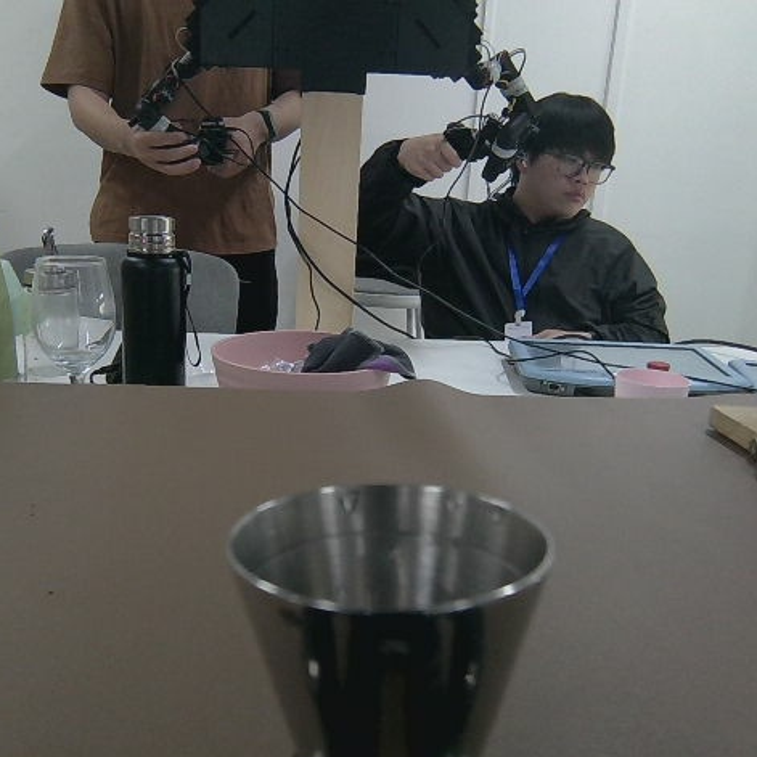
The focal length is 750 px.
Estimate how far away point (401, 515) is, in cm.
20.6
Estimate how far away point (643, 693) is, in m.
0.275
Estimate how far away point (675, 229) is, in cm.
261.7
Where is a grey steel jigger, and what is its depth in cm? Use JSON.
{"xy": [391, 593], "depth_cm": 20.3}
